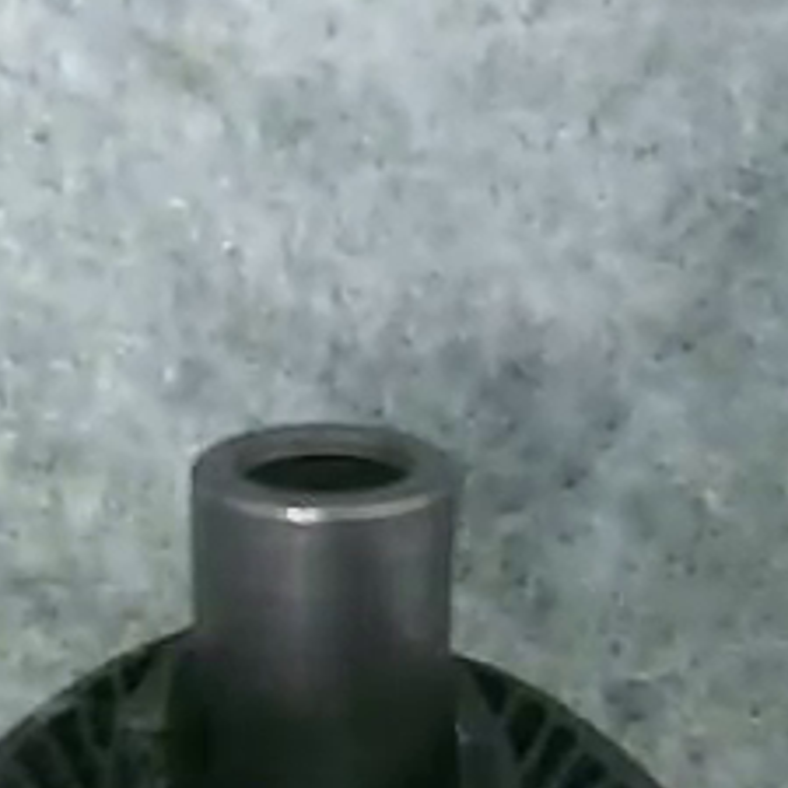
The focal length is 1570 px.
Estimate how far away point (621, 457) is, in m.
0.14
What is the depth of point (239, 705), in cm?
11.2
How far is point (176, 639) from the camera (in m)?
0.13
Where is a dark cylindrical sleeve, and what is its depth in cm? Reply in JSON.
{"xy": [320, 583], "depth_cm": 10.8}
